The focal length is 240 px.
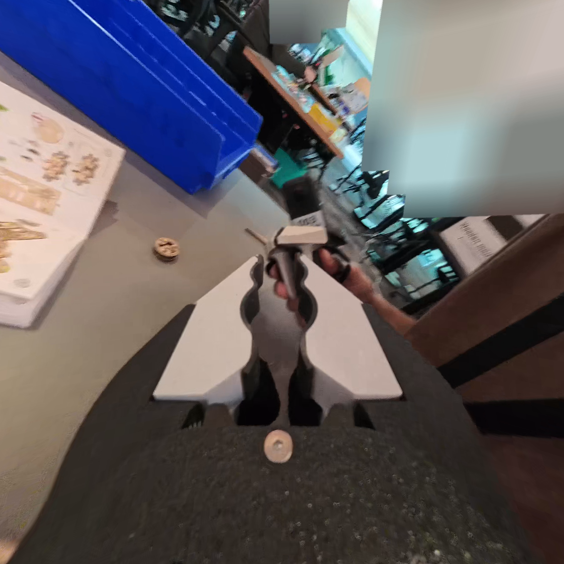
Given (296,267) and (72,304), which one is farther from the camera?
(72,304)

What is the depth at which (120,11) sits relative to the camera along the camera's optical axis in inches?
14.74

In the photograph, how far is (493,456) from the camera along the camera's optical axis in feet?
0.619

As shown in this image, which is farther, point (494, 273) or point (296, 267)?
point (494, 273)

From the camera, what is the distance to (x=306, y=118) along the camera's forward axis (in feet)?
4.271

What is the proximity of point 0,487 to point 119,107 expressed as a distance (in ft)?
1.183

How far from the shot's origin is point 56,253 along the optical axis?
0.578ft

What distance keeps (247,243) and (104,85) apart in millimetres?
246

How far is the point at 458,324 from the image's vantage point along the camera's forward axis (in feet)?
0.780

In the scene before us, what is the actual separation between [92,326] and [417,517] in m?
0.223

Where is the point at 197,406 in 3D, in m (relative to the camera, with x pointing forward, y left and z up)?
(0.061, 0.022, -0.032)

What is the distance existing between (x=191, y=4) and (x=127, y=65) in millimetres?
3224

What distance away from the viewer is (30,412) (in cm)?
14.1

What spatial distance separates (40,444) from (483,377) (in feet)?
1.045

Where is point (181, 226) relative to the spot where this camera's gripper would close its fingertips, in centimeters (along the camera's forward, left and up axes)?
(15.1, 12.9, 5.7)

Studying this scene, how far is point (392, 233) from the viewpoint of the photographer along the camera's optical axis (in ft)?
10.164

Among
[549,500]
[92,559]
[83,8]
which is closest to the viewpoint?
[92,559]

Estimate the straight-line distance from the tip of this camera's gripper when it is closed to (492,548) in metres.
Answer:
0.132

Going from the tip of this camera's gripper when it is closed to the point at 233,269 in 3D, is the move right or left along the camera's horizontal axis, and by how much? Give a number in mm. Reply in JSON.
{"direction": "left", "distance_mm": 66}

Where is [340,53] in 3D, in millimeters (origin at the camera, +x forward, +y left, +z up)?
(2166, -531, 2091)

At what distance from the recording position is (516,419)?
17.9cm

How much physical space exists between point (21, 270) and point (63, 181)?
0.093 m

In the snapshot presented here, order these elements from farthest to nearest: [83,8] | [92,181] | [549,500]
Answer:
1. [83,8]
2. [92,181]
3. [549,500]

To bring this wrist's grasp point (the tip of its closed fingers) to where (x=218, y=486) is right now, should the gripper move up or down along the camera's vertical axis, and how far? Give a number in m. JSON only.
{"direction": "down", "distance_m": 0.053}

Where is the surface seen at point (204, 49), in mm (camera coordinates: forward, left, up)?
(1492, 486, 1466)

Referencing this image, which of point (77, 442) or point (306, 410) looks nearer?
point (77, 442)

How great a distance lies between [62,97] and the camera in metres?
0.294
